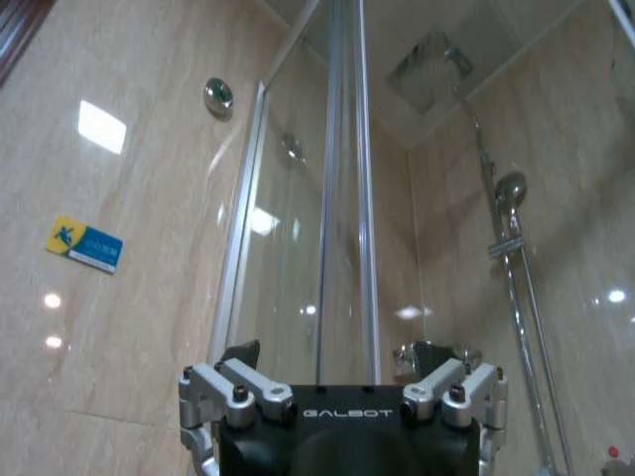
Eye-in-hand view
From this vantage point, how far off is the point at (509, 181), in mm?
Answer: 1150 millimeters
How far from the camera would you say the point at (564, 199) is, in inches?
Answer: 39 inches
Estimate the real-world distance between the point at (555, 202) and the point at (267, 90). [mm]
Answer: 963 millimeters
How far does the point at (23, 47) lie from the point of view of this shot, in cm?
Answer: 69 centimeters
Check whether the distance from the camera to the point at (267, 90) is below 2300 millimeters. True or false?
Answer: true
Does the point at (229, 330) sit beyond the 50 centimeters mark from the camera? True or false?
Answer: true
